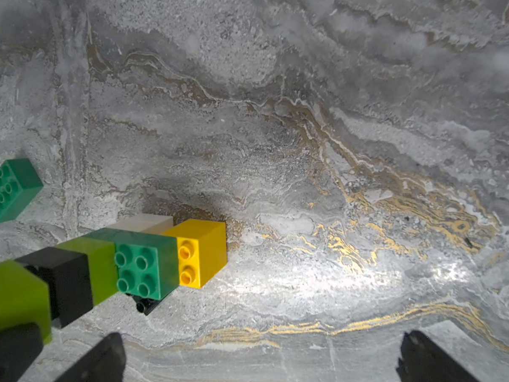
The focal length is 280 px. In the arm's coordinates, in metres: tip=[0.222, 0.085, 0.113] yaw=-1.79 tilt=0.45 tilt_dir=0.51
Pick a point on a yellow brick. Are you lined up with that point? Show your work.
Yellow brick: pixel (199, 236)
Spot straight below the gripper: (317, 245)
Error right in the picture ≈ -0.073 m
Error up in the picture ≈ 0.007 m
Picture right, in the arm's axes = (cos(yaw), sin(yaw)) = (cos(-1.79), sin(-1.79)) = (-0.217, -0.976)
Picture up, in the arm's axes = (-sin(yaw), cos(yaw)) = (0.976, -0.217)
Move = error right * picture right + error up * picture up = -0.073 * (-0.217, -0.976) + 0.007 * (0.976, -0.217) = (0.023, 0.070) m
New position = tip + move = (0.222, 0.085) + (0.023, 0.070) = (0.245, 0.155) m
Length of the move = sqrt(0.023^2 + 0.070^2) = 0.074 m
Lined up (within 0.02 m)? 0.074 >= 0.02, so no
